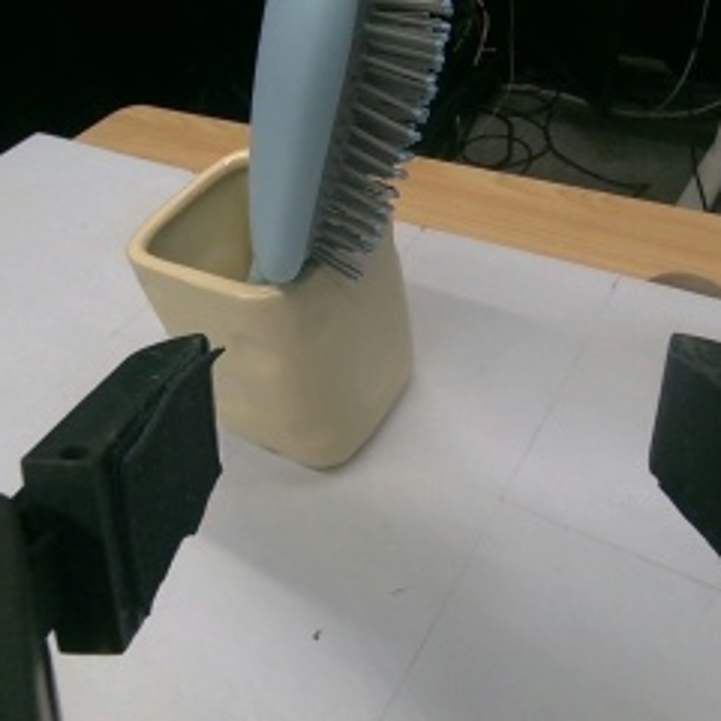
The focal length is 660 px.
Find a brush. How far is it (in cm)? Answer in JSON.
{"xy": [349, 52], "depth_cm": 13.8}
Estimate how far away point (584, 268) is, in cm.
35.5
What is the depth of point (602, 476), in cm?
26.8
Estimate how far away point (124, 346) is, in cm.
36.6
